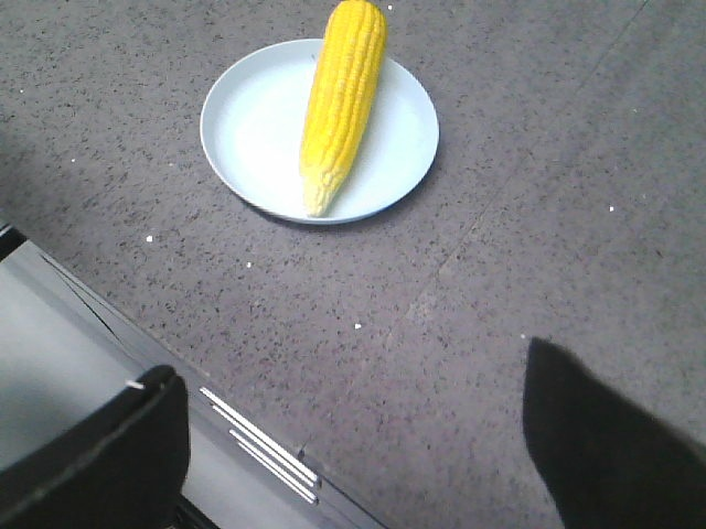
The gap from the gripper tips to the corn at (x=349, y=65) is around 33 cm.
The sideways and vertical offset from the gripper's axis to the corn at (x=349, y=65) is 1 cm to the left and 6 cm up.
